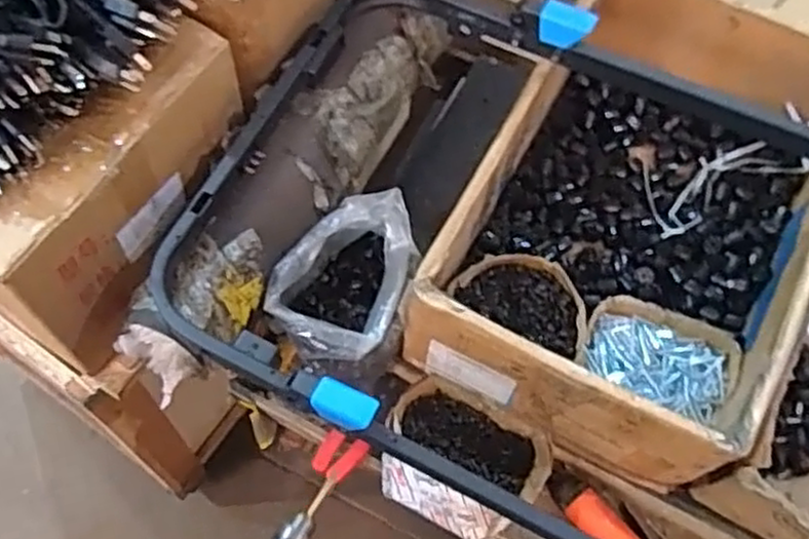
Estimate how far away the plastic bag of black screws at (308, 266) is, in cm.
85.4
